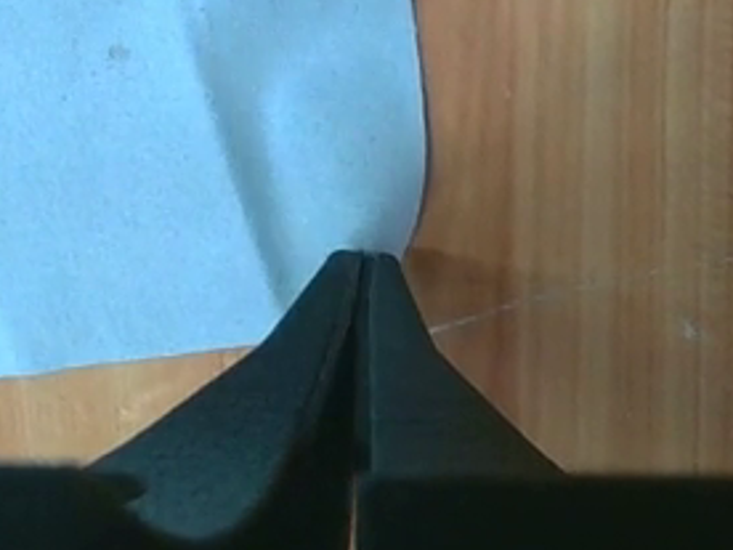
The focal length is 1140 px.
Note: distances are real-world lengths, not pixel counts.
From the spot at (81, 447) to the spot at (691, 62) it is 10.3 cm.
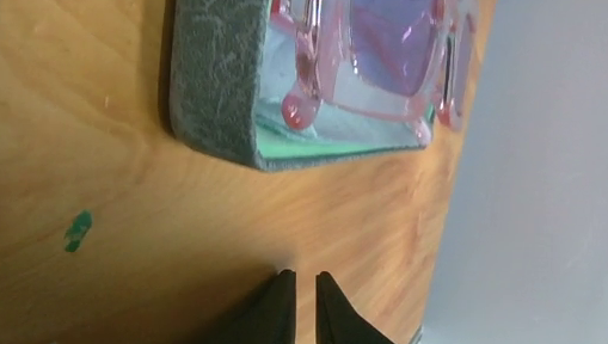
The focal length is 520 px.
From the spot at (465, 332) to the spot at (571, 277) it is 12.3 cm.
